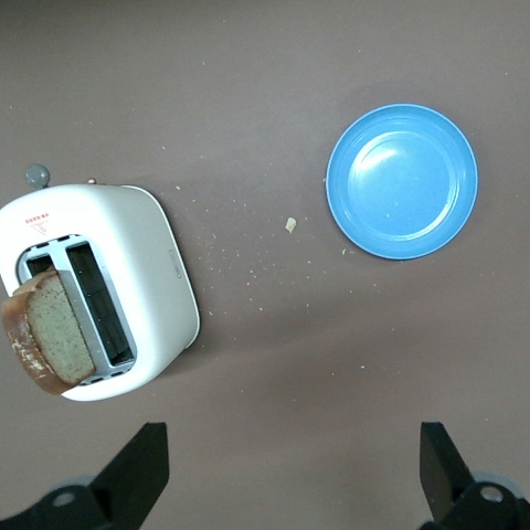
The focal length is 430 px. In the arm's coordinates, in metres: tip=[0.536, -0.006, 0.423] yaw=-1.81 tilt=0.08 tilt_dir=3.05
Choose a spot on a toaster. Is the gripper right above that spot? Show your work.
Toaster: pixel (104, 234)
Where the gripper would land: (311, 262)
Gap right in the image ≈ -0.200 m
Gap up in the image ≈ 0.056 m
Image right, in the arm's axes = (cos(yaw), sin(yaw)) = (cos(-1.81), sin(-1.81)) = (-0.237, -0.972)
Image up, in the arm's axes = (-sin(yaw), cos(yaw)) = (0.972, -0.237)
Move = gap right × image right + gap up × image up = -0.200 × (-0.237, -0.972) + 0.056 × (0.972, -0.237) = (0.102, 0.181) m
Goal = tip + move = (0.536, -0.006) + (0.102, 0.181) = (0.638, 0.175) m
Length of the move = √(0.102² + 0.181²) = 0.208 m
Lined up (within 0.02 m)? 0.208 ≥ 0.02, so no
